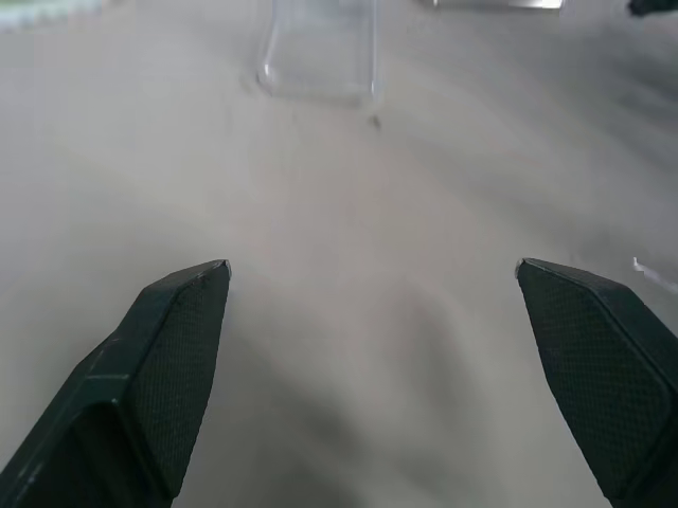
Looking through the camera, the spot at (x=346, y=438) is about 11.6 centimetres away.
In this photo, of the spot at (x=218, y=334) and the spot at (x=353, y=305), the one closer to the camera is the spot at (x=218, y=334).
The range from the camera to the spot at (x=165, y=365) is 6.6 centimetres.
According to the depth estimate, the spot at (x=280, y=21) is 25.2 centimetres from the camera.
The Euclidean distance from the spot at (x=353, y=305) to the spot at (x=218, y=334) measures 5.7 centimetres.
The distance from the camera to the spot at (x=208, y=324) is 8.7 centimetres.
